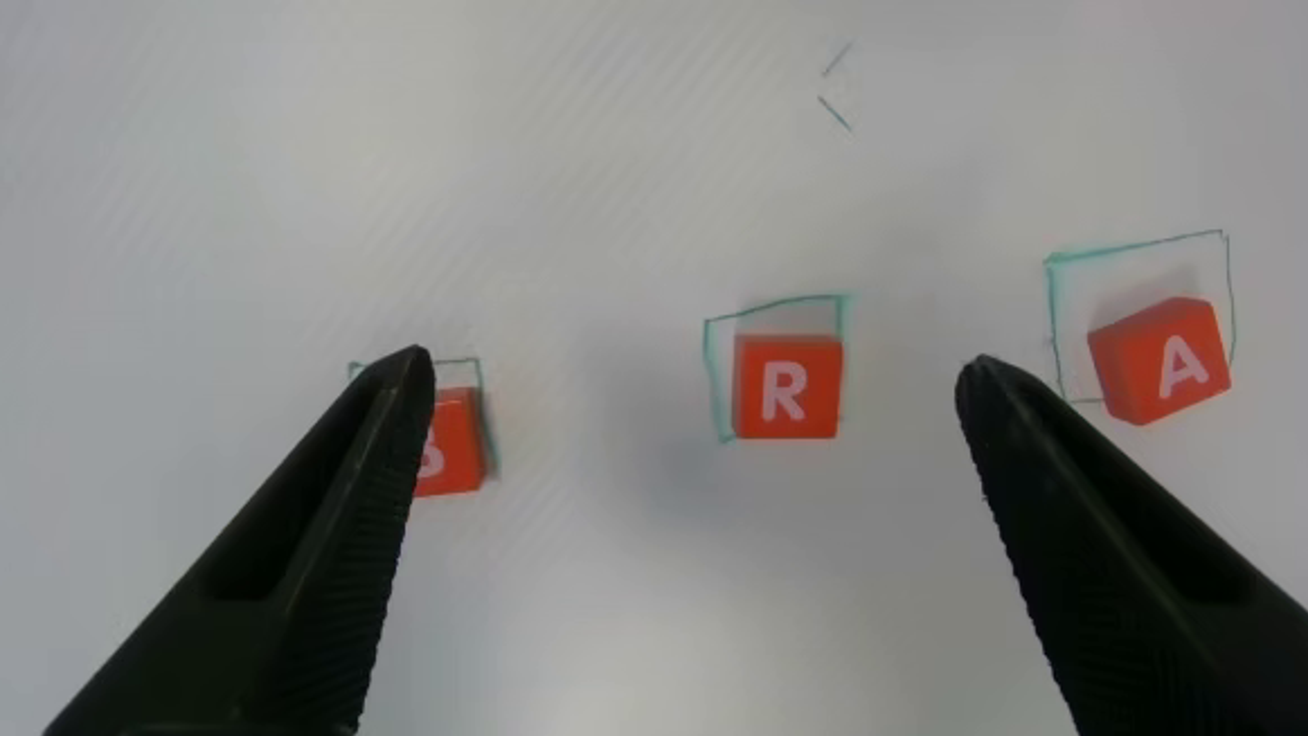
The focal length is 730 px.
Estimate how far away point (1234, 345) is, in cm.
23.0
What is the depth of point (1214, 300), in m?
0.225
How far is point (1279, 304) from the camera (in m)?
0.227
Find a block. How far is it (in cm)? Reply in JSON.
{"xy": [1158, 356], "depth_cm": 21.4}
